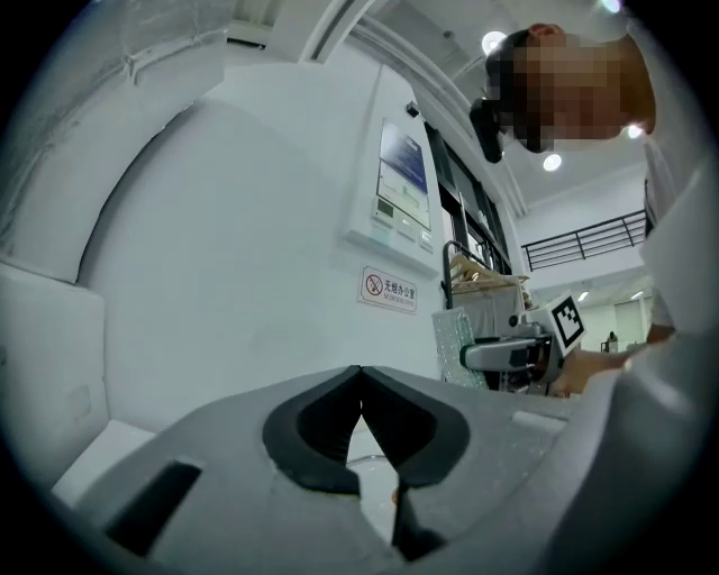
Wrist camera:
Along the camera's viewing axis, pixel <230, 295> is 11.8 inches out.
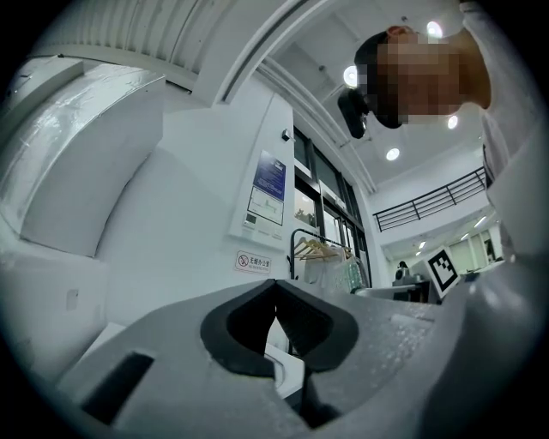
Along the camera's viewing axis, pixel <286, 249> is 36.3 inches out.
